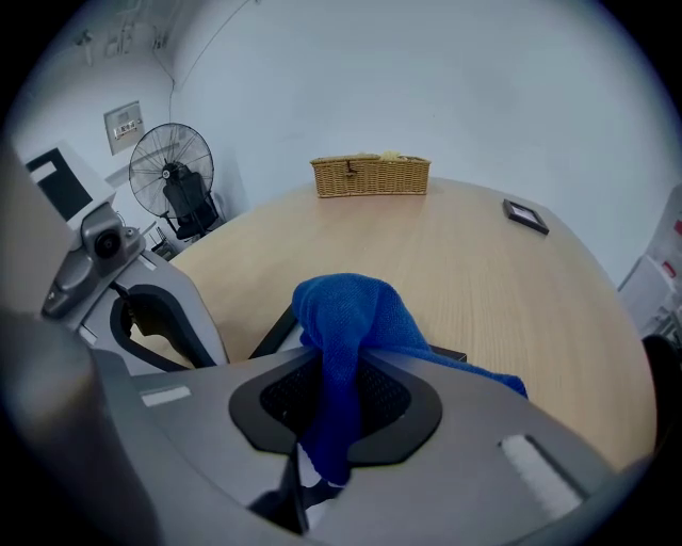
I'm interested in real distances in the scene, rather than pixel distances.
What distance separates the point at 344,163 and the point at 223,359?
1.399ft

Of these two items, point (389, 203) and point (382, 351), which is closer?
point (382, 351)

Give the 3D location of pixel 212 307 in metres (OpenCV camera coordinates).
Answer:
(-0.158, 0.048, 0.165)

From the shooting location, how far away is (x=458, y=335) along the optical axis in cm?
11.6

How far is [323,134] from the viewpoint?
26.36 inches

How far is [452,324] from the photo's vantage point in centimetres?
12.5

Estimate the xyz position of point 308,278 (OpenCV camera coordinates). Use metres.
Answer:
(-0.038, 0.012, 0.189)

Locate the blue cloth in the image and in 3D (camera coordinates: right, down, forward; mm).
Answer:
[346, 310], at (4, 26, 96)

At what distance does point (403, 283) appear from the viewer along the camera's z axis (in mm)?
169

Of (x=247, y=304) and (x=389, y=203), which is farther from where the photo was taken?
(x=389, y=203)

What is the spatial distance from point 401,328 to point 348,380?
0.047 metres

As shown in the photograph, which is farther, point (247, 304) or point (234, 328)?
point (247, 304)

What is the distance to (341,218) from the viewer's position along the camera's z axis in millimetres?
311

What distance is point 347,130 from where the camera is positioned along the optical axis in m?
0.610

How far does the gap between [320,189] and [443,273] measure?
0.369m

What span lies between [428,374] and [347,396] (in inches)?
2.07

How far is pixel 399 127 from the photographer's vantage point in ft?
1.682

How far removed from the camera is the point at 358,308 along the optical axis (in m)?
0.098
